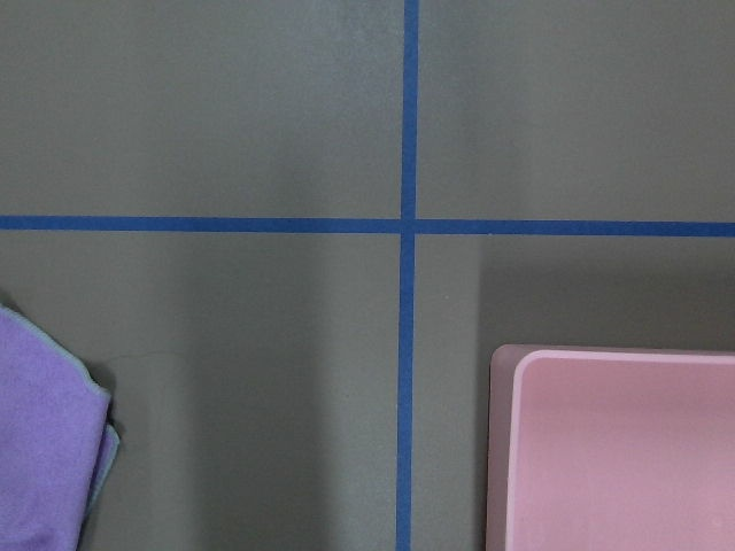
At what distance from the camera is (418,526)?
363mm

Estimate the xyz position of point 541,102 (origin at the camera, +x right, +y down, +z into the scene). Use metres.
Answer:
(0.119, -0.118, 0.365)

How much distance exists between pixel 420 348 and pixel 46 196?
285mm

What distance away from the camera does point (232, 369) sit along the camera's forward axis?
0.369 metres

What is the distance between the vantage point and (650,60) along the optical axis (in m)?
0.363

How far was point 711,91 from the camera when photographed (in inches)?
14.22

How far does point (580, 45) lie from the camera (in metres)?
0.365

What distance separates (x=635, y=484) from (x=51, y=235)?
43.7cm

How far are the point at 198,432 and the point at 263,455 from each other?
1.91 inches

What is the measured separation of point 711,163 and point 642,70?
7.9 cm

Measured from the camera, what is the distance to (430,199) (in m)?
0.366

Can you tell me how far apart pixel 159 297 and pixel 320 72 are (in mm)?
194

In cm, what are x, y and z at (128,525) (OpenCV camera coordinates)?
(-16.9, 17.7, 37.2)

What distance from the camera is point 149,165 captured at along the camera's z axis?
37.3 centimetres

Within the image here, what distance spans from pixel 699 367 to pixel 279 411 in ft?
0.938

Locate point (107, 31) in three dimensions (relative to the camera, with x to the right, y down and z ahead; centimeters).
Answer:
(-18.5, -17.2, 37.5)

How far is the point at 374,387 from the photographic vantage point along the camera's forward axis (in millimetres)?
366

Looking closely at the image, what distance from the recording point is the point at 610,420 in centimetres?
35.7
